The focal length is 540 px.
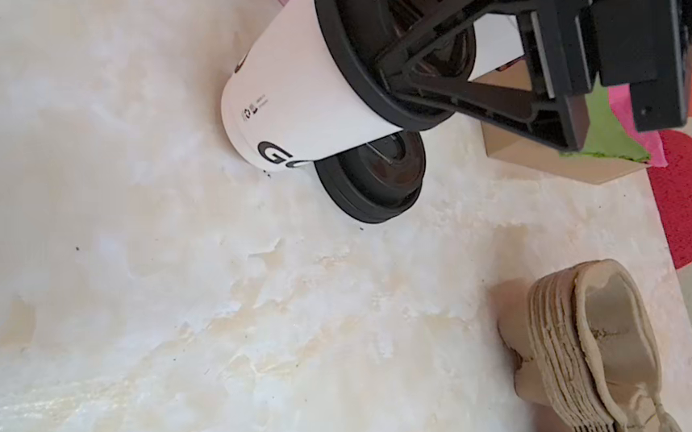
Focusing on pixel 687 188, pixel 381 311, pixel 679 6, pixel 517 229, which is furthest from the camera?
pixel 687 188

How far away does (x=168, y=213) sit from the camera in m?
0.283

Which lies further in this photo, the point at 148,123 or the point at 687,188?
the point at 687,188

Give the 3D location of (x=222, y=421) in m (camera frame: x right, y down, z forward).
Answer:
(-0.065, 0.099, 0.269)

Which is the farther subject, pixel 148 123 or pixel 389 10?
pixel 148 123

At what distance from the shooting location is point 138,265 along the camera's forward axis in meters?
0.264

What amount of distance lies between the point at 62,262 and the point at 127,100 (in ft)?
0.301

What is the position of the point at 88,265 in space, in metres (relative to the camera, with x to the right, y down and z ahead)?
(-0.124, 0.022, 0.247)

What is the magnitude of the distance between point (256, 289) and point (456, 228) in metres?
0.197

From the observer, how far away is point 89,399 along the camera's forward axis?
9.10 inches

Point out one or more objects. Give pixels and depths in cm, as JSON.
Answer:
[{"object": "cup", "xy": [288, 77], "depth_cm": 25.0}]

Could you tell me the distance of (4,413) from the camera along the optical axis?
0.207m

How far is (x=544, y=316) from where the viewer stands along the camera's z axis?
0.391 metres

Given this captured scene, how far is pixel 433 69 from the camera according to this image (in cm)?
23.3

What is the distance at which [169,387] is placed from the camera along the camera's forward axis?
0.840 ft

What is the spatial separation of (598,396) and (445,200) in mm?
170

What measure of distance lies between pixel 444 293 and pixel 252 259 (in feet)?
0.544

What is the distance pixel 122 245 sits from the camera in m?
0.261
